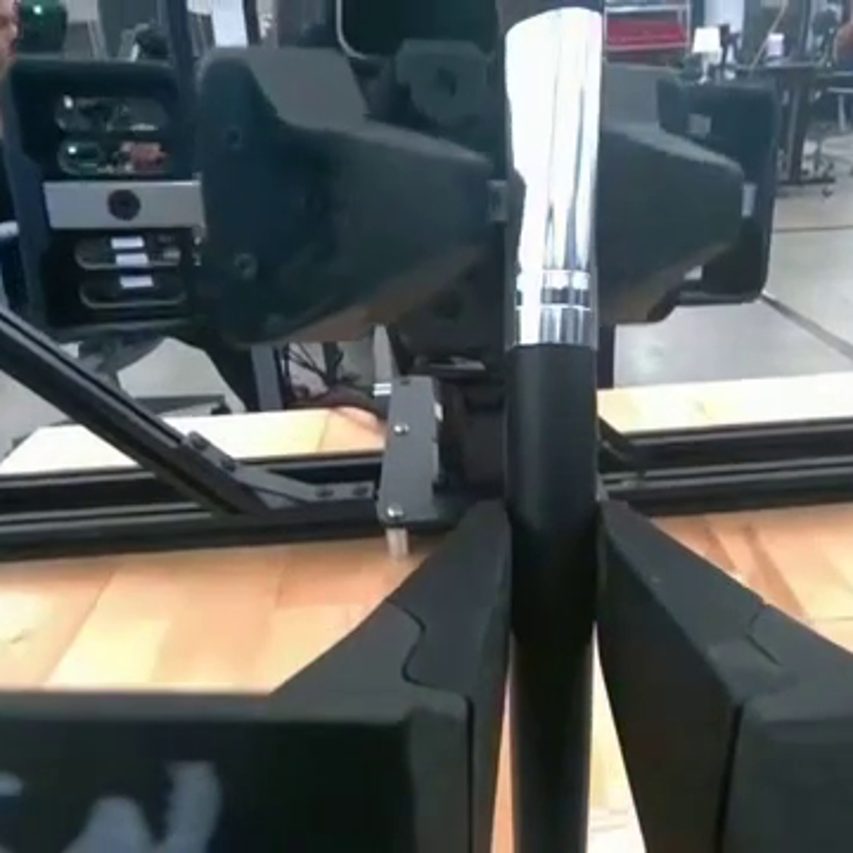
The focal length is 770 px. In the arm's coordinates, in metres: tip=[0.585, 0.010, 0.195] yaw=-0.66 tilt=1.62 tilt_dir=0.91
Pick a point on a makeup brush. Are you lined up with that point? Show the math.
Makeup brush: pixel (553, 193)
Spot straight below the gripper: (549, 558)
Offset right in the image: about 0.002 m
Offset up in the image: about 0.009 m
Image right, in the arm's axes = (cos(yaw), sin(yaw)) = (cos(-0.66), sin(-0.66)) = (0.790, -0.613)
Image up, in the arm's axes = (-sin(yaw), cos(yaw)) = (0.613, 0.790)
Move = offset right * image right + offset up * image up = 0.002 * (0.790, -0.613) + 0.009 * (0.613, 0.790) = (0.007, 0.006) m
Target = tip + move = (0.585, 0.010) + (0.007, 0.006) = (0.592, 0.016) m
Distance to move = sqrt(0.007^2 + 0.006^2) = 0.009 m
Lined up (within 0.02 m)? 0.009 < 0.02, so yes
